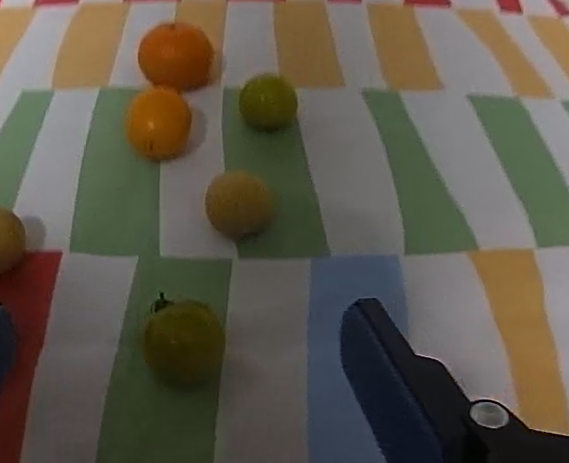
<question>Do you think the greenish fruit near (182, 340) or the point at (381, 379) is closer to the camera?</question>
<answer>the point at (381, 379)</answer>
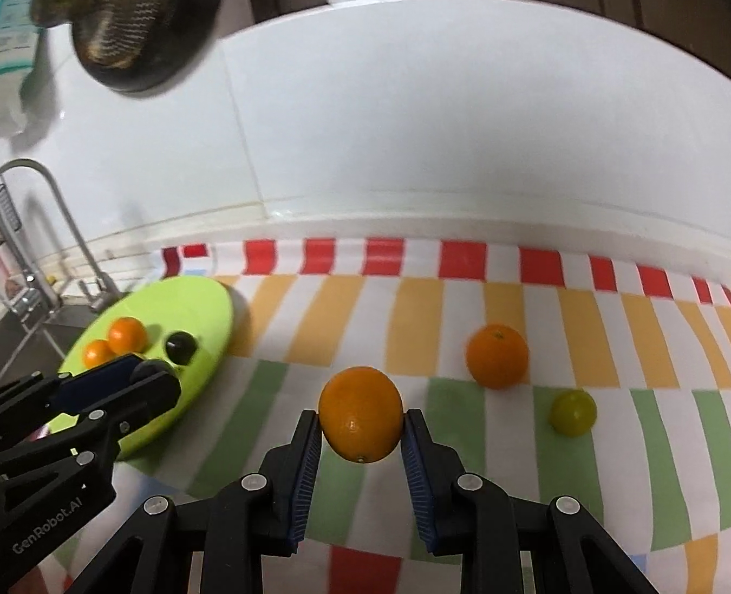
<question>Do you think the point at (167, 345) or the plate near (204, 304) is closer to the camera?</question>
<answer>the point at (167, 345)</answer>
